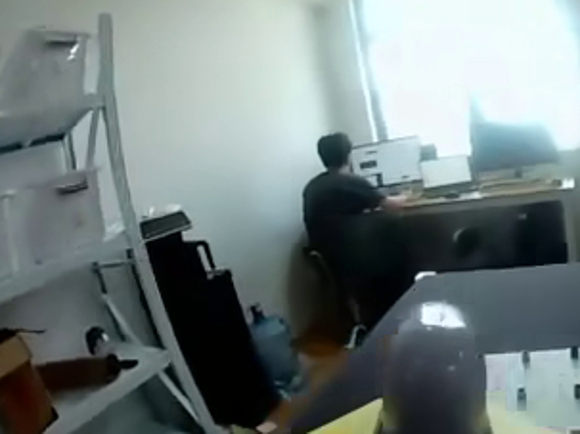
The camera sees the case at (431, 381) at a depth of 0.082 metres.
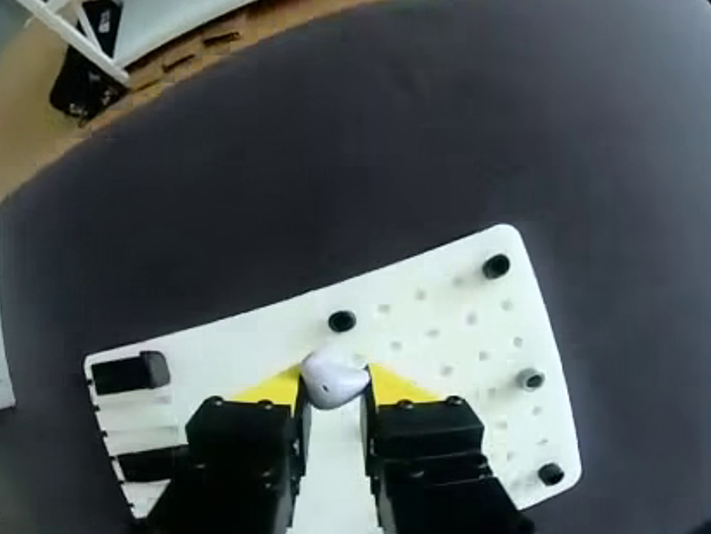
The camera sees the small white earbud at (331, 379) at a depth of 0.097 metres.
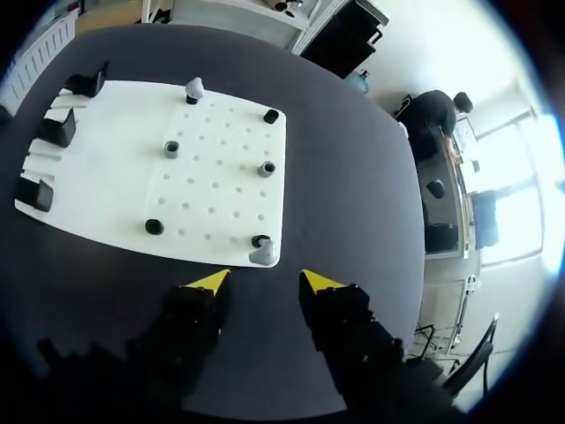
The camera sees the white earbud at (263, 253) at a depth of 0.109 metres.
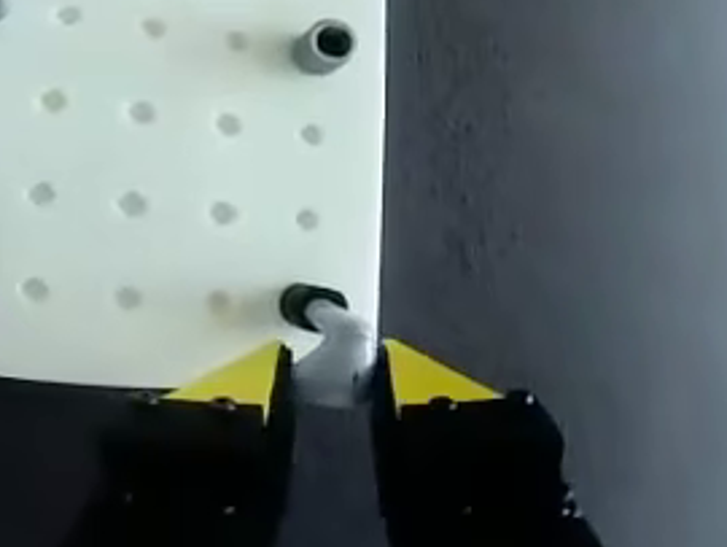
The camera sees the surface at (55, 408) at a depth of 0.111 metres.
